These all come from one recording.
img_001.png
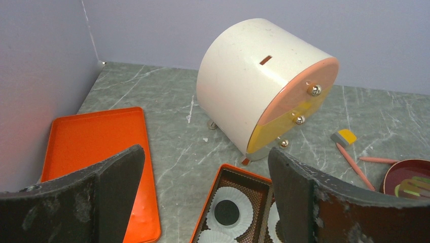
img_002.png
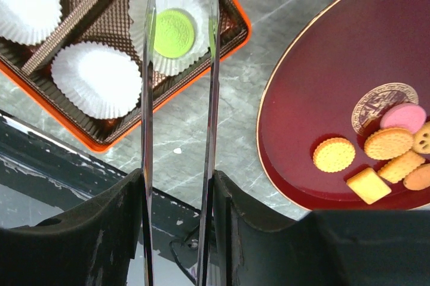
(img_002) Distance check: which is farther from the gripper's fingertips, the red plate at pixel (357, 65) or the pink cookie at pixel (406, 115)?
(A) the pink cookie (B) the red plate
A
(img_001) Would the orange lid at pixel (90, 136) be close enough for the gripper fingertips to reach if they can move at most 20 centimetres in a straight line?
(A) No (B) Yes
A
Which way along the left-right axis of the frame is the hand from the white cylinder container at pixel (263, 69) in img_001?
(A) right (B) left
B
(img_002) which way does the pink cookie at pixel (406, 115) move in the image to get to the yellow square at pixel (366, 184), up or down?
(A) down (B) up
A
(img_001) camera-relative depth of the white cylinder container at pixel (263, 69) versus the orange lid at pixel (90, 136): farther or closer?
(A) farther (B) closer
B
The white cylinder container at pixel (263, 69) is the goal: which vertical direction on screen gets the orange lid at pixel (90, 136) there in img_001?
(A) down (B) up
B
